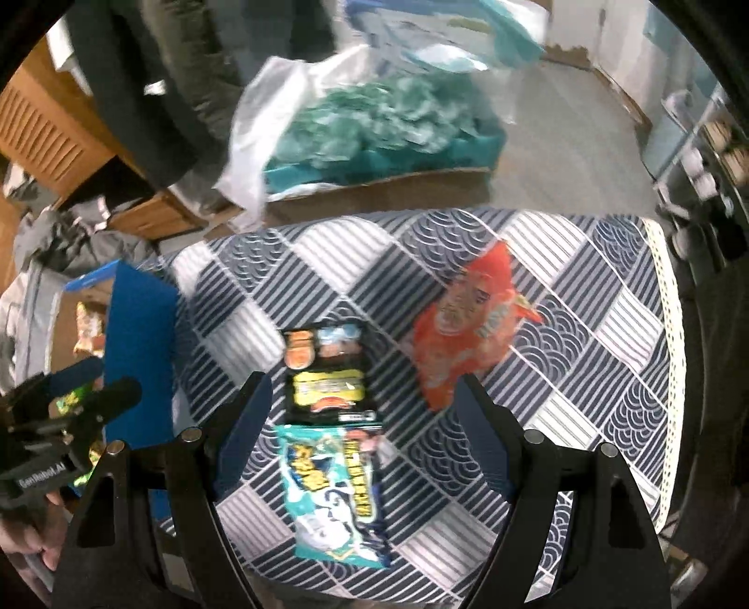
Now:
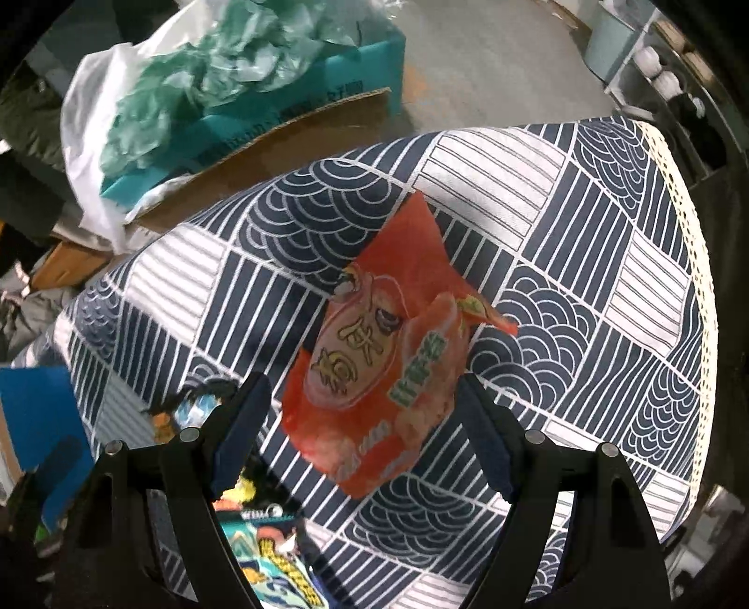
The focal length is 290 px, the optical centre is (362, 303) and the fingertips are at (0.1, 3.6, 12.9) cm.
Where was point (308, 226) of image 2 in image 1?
[442, 243]
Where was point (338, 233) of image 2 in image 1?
[457, 252]
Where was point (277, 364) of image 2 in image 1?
[405, 314]
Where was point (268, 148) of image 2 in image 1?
[394, 185]
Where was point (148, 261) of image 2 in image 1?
[325, 231]
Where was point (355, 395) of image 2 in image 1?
[458, 330]
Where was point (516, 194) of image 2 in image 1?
[553, 253]
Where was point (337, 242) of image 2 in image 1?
[455, 256]
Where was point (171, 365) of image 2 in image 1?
[316, 303]
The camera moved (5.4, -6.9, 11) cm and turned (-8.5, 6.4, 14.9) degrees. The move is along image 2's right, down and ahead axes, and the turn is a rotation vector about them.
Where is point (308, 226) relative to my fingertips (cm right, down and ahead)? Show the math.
Match in image 1: (442, 243)
Lens distortion: too large to triangulate
Depth by eye ≈ 14.9 cm
Right of the camera ≈ -2.9 cm
Down from the camera ≈ -4.1 cm
From the fingertips = (right, down, depth) - fingertips = (-2.9, -4.1, 14.9) - (0.1, 3.6, 12.9) = (-3.0, -7.7, 2.0) cm
Between the fingers? no
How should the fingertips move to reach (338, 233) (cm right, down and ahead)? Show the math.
Match in image 1: (457, 252)
Lens distortion: too large to triangulate
Depth by eye ≈ 15.0 cm
Right of the camera = (x - centre x) × depth / focal length = (338 - 362) × 15.0 / 290 = -1.2 cm
Down from the camera = (y - centre y) × depth / focal length = (233 - 303) × 15.0 / 290 = -3.6 cm
From the fingertips = (right, down, depth) - fingertips = (-1.2, -3.6, 15.0) - (0.1, 3.6, 12.9) = (-1.3, -7.2, 2.1) cm
Between the fingers? no
